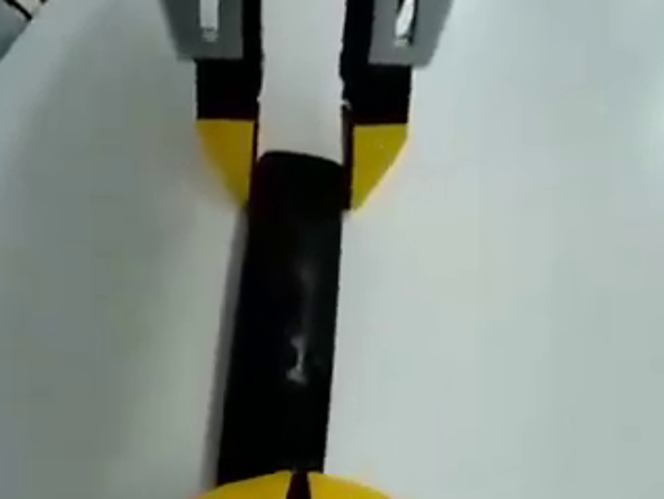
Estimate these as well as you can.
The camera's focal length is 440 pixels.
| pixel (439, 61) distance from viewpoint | 250 mm |
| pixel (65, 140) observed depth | 185 mm |
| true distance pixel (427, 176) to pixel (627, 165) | 166 mm |
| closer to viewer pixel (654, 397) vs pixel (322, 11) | Pixel (654, 397) |
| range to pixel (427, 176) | 213 mm |
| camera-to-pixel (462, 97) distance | 240 mm |
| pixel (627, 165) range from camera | 254 mm |
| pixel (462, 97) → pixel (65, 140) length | 218 mm |
